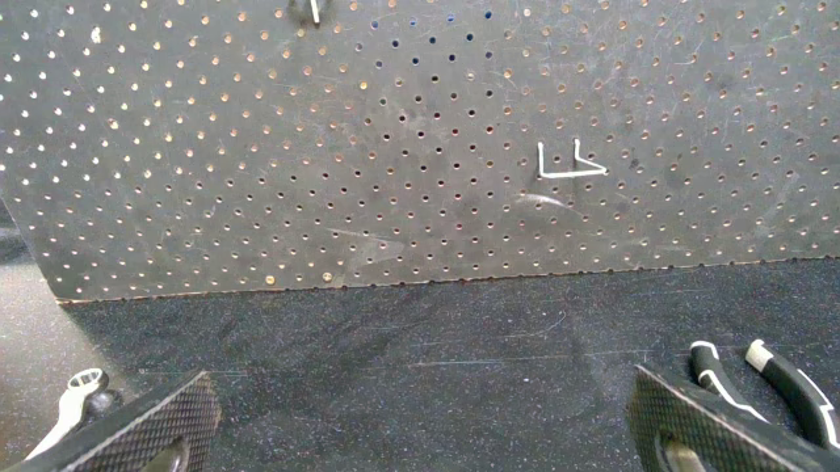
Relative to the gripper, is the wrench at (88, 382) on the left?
yes
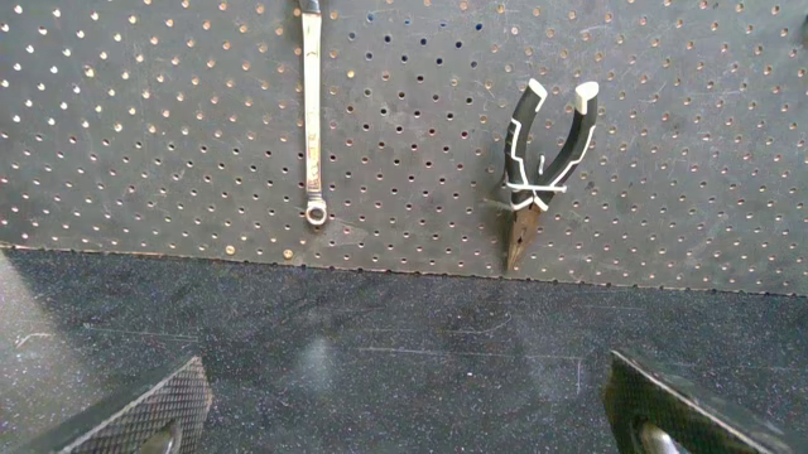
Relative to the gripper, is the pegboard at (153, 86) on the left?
yes
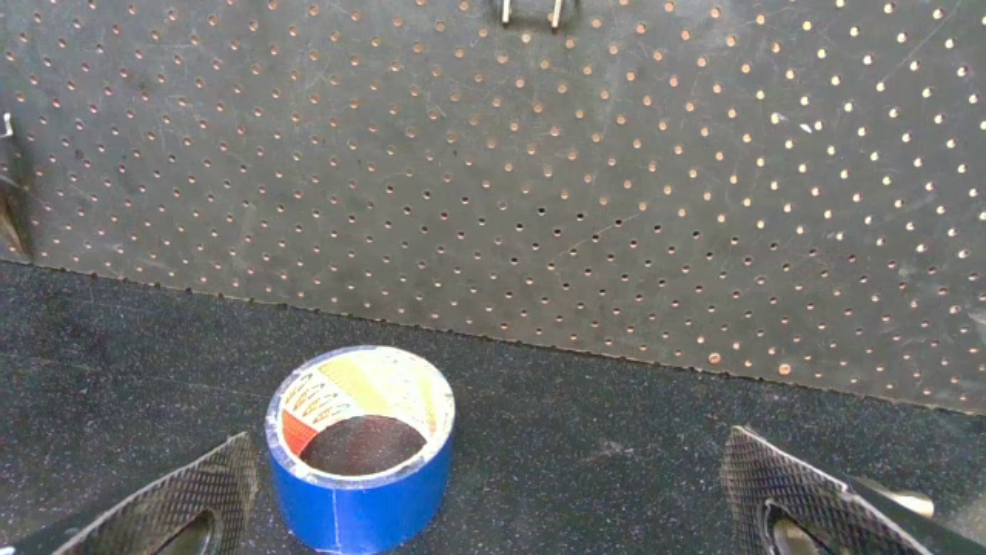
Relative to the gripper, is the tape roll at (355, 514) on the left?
yes
